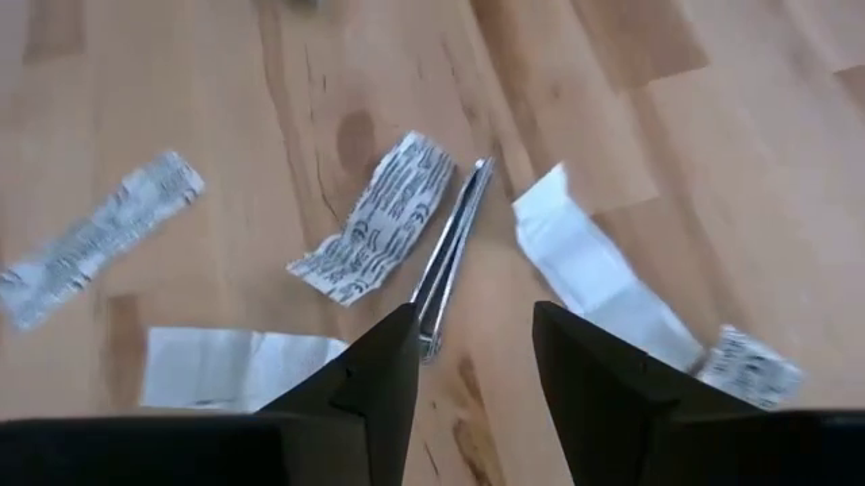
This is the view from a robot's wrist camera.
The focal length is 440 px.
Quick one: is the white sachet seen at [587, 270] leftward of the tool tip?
no
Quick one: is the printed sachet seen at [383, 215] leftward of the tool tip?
yes
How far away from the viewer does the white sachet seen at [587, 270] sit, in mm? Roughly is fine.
159 millimeters
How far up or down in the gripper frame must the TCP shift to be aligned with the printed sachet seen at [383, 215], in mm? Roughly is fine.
7 millimeters up
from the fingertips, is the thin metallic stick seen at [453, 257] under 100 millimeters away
yes
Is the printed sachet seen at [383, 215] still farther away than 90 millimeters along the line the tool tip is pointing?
no
